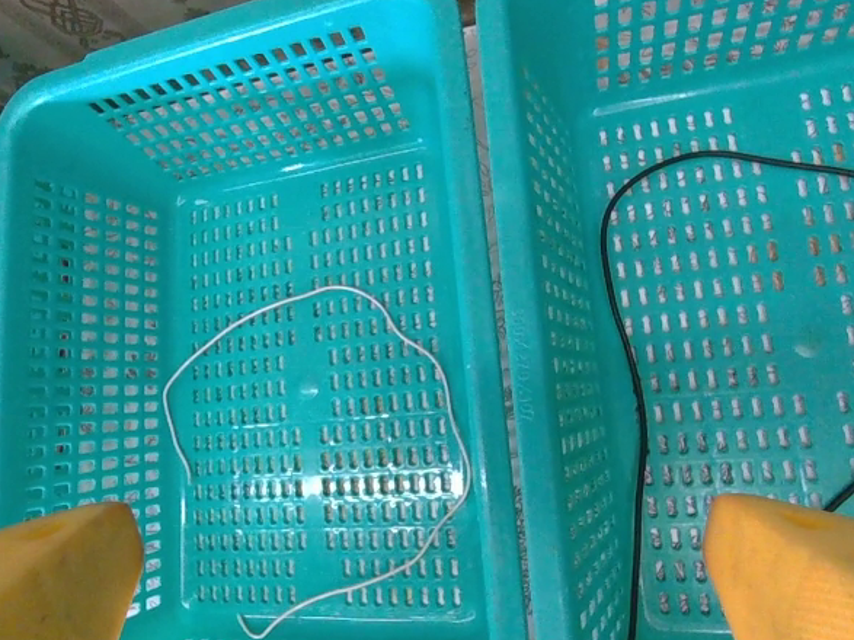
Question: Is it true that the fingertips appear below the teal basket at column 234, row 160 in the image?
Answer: Yes.

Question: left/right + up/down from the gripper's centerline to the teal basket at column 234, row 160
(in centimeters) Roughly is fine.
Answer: 12 centimeters left, then 0 centimeters up.

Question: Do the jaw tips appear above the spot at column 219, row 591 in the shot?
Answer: Yes.

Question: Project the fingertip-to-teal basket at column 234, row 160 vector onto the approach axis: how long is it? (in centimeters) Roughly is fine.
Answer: Approximately 30 centimeters.

